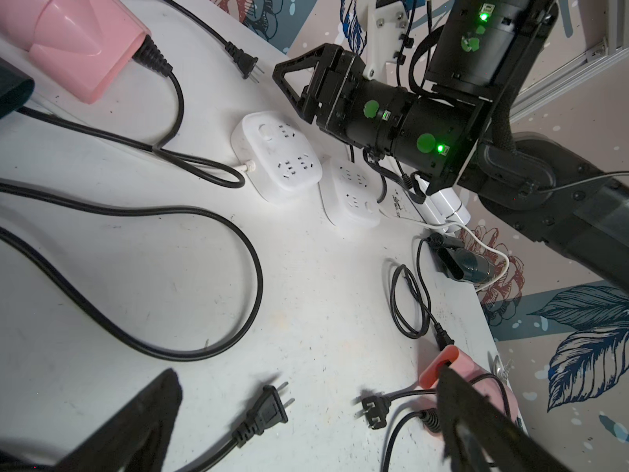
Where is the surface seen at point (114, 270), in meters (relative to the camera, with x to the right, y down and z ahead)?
(-0.138, 0.022, 0.179)

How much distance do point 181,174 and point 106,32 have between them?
0.105m

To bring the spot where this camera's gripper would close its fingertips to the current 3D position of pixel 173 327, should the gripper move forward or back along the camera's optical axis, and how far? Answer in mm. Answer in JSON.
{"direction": "forward", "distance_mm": 95}

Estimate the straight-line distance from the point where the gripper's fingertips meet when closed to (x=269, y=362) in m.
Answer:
0.152

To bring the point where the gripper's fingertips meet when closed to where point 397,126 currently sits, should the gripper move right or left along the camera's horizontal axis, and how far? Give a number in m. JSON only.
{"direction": "right", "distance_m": 0.077}

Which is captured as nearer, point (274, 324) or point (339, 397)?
point (274, 324)

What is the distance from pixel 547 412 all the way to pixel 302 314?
2.225 ft

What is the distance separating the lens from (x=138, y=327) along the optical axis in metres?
0.177

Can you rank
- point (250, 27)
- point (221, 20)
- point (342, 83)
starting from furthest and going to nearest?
point (250, 27) → point (221, 20) → point (342, 83)

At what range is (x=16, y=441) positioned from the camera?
12.7 cm

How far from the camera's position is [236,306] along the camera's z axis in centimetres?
23.0

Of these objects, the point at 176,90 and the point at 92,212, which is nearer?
the point at 92,212

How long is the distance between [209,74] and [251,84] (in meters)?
0.063

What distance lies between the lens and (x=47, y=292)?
0.499 feet

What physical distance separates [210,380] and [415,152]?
0.786 feet

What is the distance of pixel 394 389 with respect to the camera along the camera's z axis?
33.4cm

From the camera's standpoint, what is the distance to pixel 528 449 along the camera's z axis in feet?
0.211

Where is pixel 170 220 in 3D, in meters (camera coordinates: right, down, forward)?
(-0.120, -0.012, 0.216)

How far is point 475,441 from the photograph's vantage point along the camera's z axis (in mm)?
78

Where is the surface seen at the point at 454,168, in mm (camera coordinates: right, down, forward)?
(119, -53, 228)

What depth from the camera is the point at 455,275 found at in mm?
523

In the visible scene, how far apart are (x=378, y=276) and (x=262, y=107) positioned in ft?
0.913

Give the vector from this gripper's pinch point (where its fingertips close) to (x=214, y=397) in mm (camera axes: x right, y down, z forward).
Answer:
(-70, 62, 98)

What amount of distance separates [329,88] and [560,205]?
0.198 m

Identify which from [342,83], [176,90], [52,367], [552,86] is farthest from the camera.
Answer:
[552,86]

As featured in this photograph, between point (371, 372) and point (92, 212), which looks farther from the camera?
point (371, 372)

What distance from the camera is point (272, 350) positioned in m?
0.239
